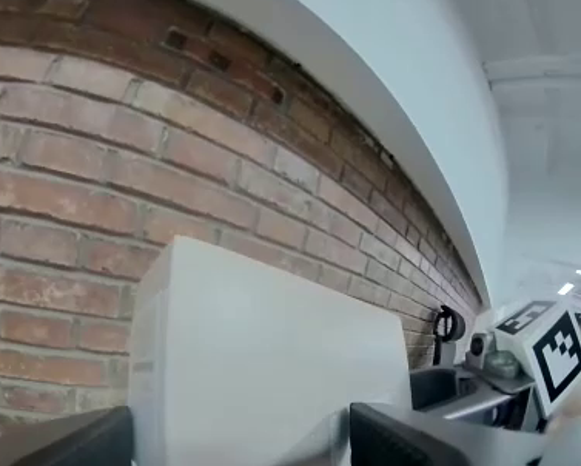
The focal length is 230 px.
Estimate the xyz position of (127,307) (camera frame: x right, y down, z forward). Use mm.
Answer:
(-228, 97, 264)

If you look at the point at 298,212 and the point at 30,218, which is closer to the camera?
the point at 30,218

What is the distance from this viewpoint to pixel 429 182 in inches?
26.12

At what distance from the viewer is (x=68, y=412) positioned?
18.0 cm

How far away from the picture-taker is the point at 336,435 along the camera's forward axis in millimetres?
72

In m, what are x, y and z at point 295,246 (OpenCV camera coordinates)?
(0.009, 0.025, 0.462)

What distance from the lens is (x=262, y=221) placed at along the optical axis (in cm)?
41.3

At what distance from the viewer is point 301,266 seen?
0.48 m

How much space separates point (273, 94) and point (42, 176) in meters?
0.39

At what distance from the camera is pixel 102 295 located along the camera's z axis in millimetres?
243

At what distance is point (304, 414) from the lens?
66 millimetres

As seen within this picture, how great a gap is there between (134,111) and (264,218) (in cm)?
26.2

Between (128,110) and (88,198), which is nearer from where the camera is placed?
(88,198)

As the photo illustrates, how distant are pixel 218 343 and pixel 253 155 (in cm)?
38.4

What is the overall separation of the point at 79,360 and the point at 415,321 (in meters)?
1.11

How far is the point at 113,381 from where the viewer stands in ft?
0.78

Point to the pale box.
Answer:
[264,349]

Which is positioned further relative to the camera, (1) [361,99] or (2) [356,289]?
(2) [356,289]
